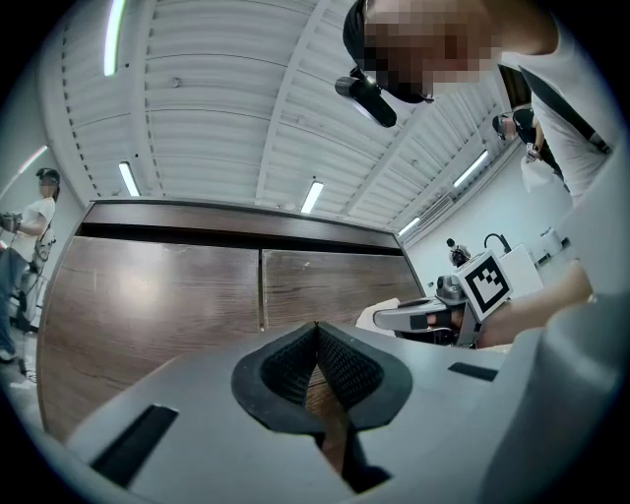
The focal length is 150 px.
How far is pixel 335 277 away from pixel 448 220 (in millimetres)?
5559

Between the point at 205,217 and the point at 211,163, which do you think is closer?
the point at 205,217

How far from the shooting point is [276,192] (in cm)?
273.1

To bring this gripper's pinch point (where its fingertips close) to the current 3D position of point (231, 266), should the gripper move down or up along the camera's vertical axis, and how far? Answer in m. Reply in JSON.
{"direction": "up", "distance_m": 0.030}

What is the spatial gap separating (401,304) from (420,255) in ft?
18.774

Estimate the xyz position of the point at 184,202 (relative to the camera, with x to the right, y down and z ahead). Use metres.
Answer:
(-0.236, -0.086, 0.207)

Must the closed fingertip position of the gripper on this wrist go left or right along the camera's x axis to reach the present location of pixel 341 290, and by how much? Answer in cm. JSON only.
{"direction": "right", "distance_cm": 3.5}

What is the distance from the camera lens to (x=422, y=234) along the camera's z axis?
4.423 m

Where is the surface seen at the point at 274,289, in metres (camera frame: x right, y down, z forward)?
(-0.060, 0.057, 0.205)

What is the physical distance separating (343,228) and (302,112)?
228.2cm

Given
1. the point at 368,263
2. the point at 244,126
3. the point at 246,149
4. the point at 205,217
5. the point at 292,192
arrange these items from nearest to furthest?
the point at 205,217 → the point at 368,263 → the point at 244,126 → the point at 246,149 → the point at 292,192

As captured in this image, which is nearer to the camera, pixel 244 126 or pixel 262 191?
pixel 244 126

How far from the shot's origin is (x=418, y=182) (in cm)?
303.6

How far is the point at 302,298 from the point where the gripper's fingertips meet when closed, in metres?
0.110

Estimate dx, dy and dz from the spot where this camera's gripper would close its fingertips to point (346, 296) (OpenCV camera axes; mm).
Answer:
(45, 27, 136)

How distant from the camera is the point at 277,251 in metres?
0.242

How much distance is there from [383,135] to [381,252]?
276.4 centimetres

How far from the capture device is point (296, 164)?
2.326 meters

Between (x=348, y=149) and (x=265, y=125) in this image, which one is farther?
(x=348, y=149)

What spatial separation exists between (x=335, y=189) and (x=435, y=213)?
3.352 metres

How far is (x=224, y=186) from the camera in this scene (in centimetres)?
234.4

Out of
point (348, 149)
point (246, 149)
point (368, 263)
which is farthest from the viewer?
point (348, 149)

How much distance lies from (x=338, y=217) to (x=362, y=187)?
0.996 m

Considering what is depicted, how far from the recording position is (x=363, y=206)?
11.497 feet

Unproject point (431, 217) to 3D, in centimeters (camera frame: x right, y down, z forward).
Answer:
(360.6, -104.0, 388.4)

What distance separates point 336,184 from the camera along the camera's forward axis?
283.6 cm

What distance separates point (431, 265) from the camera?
426.9cm
